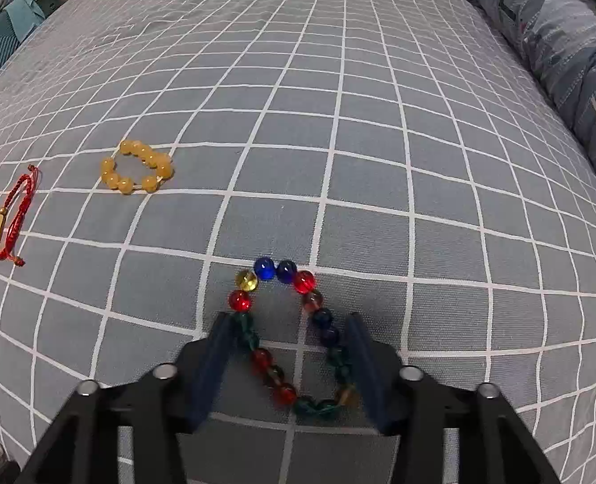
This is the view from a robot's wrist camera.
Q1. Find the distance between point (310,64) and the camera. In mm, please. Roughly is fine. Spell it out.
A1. Two hundred sixteen millimetres.

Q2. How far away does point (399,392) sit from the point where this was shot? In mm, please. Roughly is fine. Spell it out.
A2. Sixty-seven millimetres.

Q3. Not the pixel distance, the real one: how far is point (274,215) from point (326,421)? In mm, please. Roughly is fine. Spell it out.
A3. One hundred one millimetres.

